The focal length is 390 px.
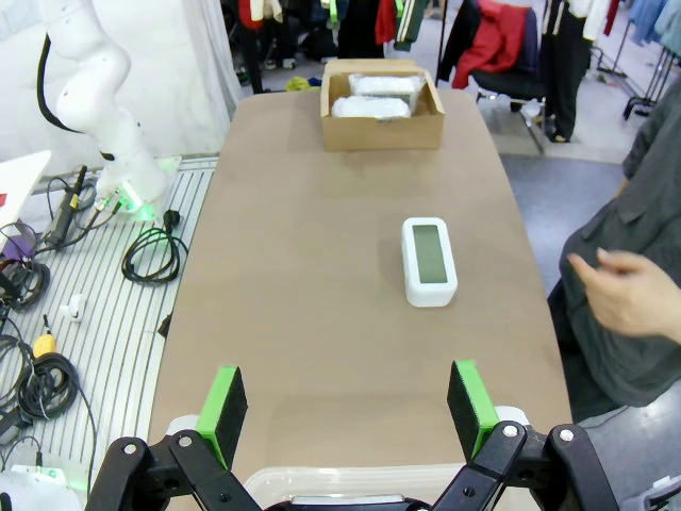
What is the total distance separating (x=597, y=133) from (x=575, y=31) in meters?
0.925

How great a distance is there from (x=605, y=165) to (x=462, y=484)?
2705 millimetres

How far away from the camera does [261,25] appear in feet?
5.391

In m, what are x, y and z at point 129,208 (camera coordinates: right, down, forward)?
(-0.535, -0.139, 0.868)

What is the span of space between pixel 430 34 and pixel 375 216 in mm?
3308

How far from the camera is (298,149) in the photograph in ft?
2.596

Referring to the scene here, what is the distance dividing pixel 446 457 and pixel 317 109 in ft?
2.557

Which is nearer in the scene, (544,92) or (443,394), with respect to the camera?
(443,394)

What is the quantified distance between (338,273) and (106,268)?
585 millimetres

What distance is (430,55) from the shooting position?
9.295ft

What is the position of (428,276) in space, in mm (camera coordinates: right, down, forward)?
(123, 18, 544)

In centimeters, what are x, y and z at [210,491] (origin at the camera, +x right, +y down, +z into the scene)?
(-3.0, 5.2, 7.5)

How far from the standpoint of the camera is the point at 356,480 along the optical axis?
354mm

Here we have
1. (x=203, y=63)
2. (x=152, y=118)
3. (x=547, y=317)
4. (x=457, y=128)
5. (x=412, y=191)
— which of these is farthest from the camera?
(x=152, y=118)

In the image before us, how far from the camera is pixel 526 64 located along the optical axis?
6.532 feet

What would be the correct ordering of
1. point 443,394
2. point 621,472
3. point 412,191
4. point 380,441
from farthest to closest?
1. point 621,472
2. point 412,191
3. point 443,394
4. point 380,441

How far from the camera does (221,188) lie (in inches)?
28.94

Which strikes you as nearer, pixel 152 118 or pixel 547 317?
pixel 547 317

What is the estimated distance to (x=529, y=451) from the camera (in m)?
0.087

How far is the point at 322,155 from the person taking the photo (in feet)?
2.537

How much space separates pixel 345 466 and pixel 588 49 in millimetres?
2425

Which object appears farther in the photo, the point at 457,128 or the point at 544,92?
the point at 544,92

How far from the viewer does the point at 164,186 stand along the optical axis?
3.016 ft
